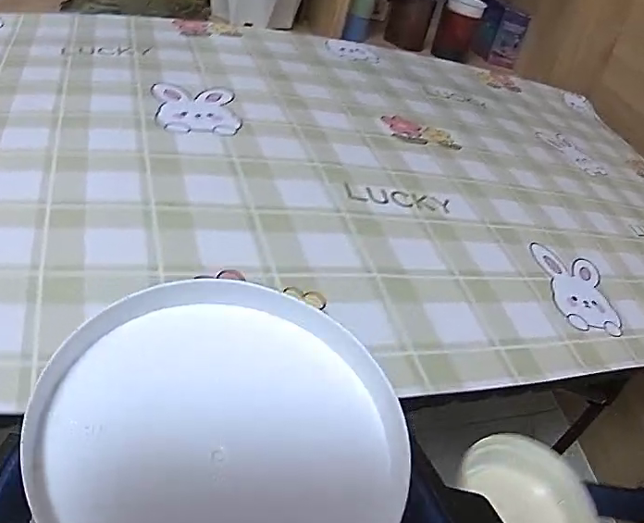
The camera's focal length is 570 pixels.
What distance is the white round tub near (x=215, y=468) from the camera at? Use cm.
Around 9.5cm.
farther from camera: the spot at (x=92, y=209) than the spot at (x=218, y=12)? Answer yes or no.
No.
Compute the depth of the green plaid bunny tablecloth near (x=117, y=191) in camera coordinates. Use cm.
Around 34.5cm.
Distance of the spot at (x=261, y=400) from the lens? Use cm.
Around 10.9cm.
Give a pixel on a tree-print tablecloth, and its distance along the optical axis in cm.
Not in the image.
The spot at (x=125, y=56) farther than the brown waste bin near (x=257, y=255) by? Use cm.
No brown waste bin in view.
